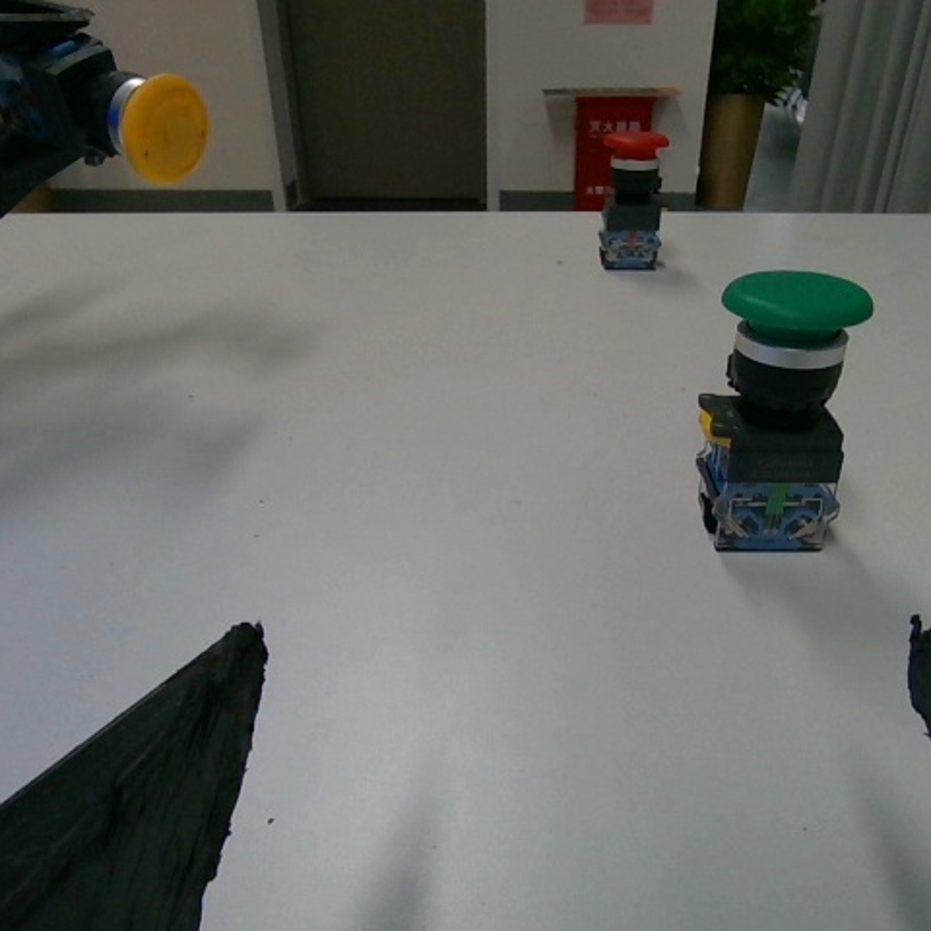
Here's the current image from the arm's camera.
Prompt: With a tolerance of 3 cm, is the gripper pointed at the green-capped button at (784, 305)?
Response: No

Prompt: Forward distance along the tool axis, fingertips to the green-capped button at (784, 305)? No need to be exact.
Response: Around 12 cm to go.

